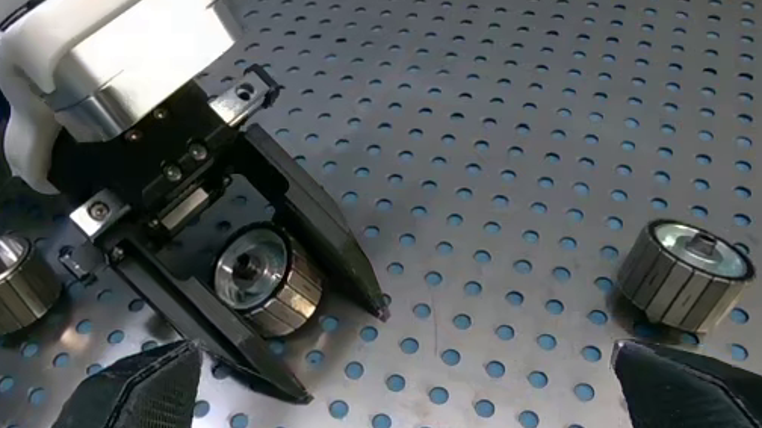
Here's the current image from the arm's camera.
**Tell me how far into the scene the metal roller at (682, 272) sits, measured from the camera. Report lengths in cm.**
Roughly 18.8 cm.

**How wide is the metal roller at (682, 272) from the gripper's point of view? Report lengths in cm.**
I'd say 3.6 cm.

